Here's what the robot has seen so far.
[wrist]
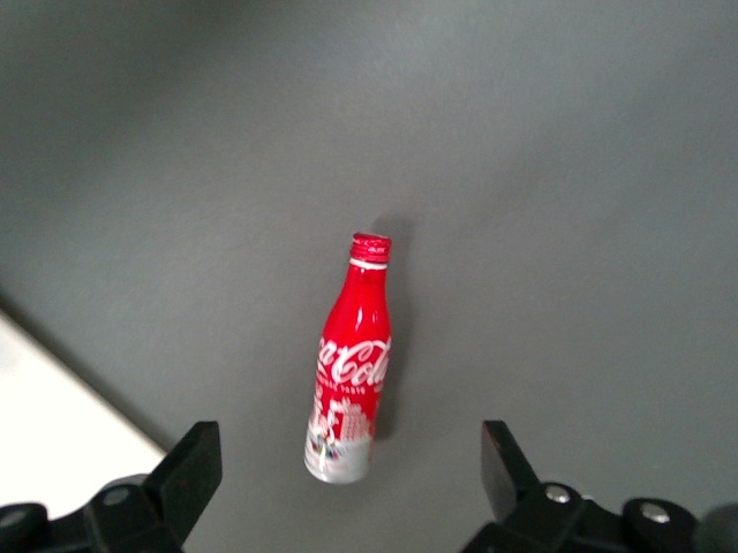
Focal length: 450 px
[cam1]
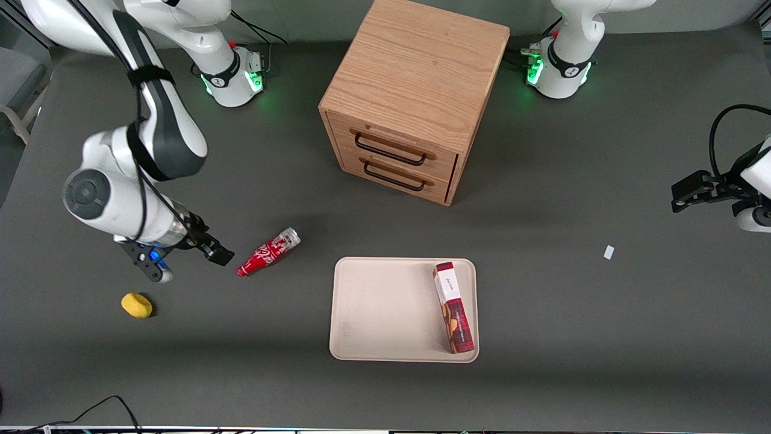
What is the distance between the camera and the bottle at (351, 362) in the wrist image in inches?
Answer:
11.5
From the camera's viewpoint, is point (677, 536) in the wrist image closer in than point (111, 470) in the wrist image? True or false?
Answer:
true
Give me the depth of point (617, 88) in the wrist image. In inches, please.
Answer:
12.2
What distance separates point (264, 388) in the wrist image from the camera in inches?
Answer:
14.2
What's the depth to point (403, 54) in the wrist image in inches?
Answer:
12.1
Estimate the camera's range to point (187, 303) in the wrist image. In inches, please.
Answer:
13.6
